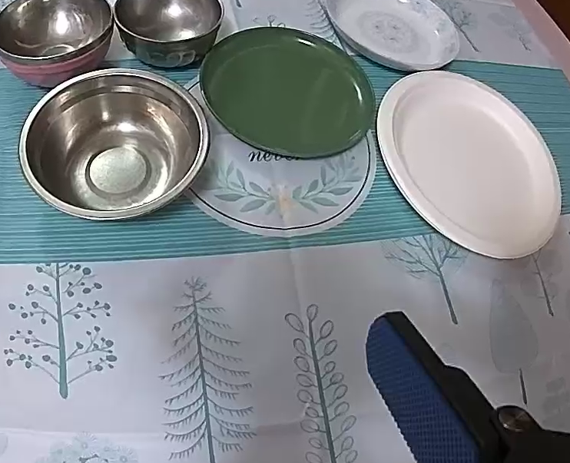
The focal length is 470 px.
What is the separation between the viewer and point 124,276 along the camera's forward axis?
34.2 cm

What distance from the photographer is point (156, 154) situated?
391 mm

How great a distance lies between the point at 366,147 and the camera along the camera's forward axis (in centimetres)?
45.0

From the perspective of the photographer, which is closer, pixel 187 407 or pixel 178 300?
pixel 187 407

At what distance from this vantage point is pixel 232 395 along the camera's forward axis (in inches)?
12.54

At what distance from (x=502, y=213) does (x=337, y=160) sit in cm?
18.1

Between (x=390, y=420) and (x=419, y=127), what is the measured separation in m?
0.289

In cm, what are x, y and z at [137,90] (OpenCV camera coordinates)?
(-12.5, -12.1, 38.0)

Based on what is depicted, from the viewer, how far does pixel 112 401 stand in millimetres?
297

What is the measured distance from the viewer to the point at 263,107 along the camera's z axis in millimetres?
436

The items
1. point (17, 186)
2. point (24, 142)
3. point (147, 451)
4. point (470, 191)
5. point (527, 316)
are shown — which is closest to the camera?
point (147, 451)

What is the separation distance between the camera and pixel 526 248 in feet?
1.387

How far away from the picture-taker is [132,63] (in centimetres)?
44.6

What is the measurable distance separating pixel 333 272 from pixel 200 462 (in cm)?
17.7

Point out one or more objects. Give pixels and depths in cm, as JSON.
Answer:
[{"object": "white plate", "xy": [468, 163], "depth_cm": 46.7}, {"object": "round leaf-printed mat", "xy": [280, 193], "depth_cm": 40.4}, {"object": "pink-sided bowl", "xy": [53, 36], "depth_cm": 39.9}, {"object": "large steel bowl", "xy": [114, 143], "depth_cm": 38.9}, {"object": "green plate", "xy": [287, 101], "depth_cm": 44.5}, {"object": "dark-sided bowl", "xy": [168, 24], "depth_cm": 44.3}]

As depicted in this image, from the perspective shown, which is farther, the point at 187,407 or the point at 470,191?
the point at 470,191

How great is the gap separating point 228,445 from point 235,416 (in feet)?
0.070

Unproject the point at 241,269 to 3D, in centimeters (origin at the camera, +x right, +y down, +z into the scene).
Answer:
(-3.3, 2.9, 36.5)
